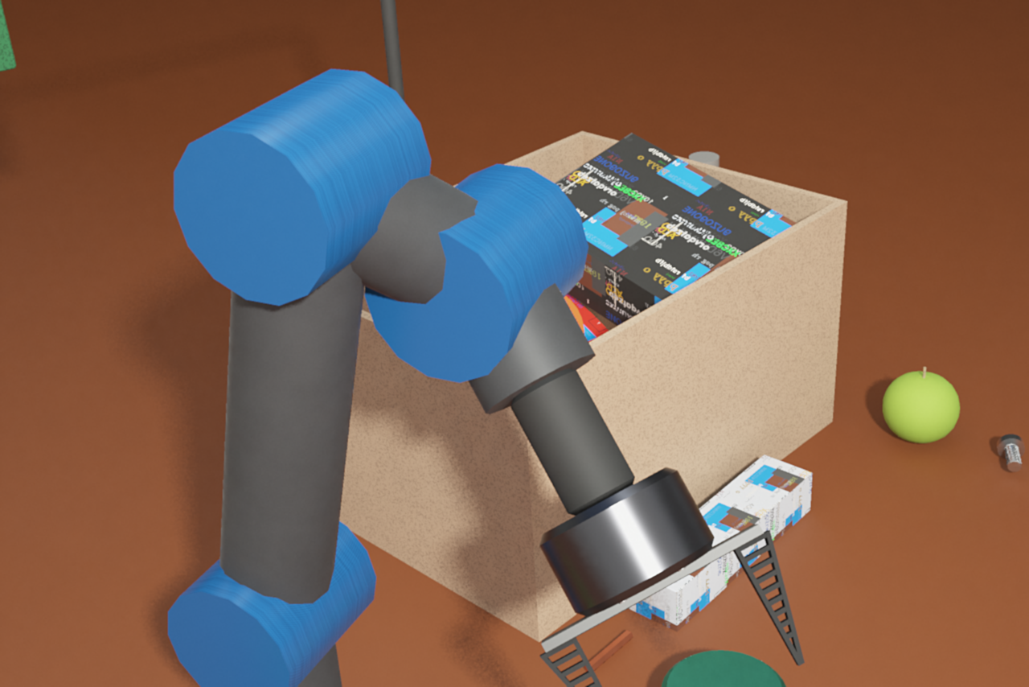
Tell me how far into the scene the bolt at x=1011, y=450 sits, measured from the camera. [centimetres] Reply in plain English.
=> Maybe 117.8 cm.
How far from the camera would you say the spot at pixel x=212, y=532 is? [centimetres] Reply in plain English.
=> Maybe 116.5 cm.
Is the spot at pixel x=426, y=458 nearer than 50 cm to the camera or not? (Y/N)
=> N.
What's the distance to the spot at pixel x=29, y=281 from the camera position? [centimetres] Reply in plain English.
=> About 163.5 cm.
